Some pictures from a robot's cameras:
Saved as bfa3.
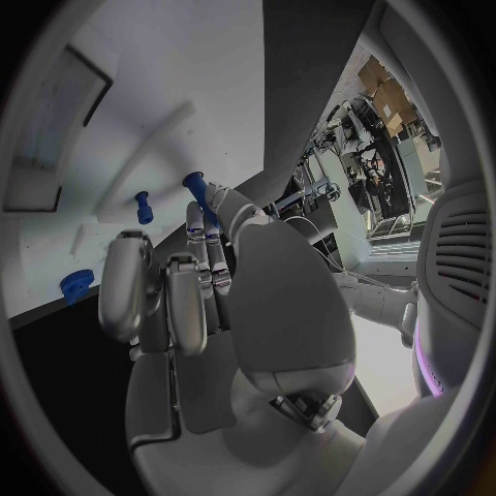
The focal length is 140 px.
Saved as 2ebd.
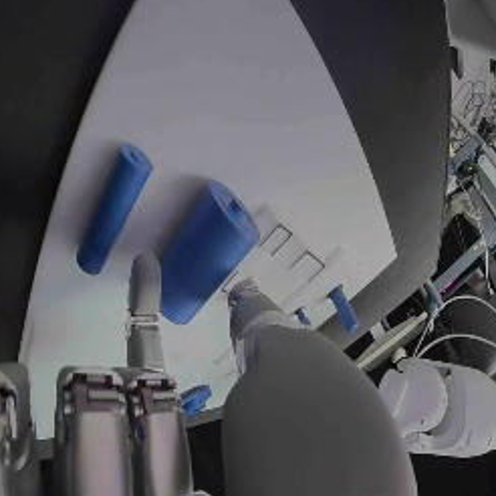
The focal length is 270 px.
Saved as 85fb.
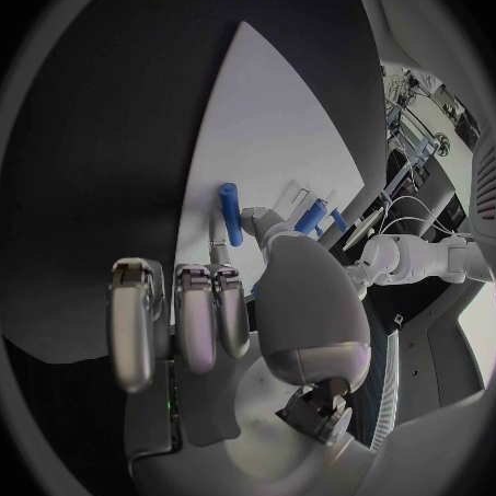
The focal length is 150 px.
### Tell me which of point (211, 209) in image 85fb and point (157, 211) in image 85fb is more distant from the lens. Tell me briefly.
It's point (211, 209) in image 85fb.

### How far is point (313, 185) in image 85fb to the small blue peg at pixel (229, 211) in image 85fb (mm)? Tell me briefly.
About 129mm.

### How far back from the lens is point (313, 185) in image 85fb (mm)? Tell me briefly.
About 182mm from the camera.

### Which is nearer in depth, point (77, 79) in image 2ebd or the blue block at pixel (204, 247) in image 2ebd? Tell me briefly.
It's point (77, 79) in image 2ebd.

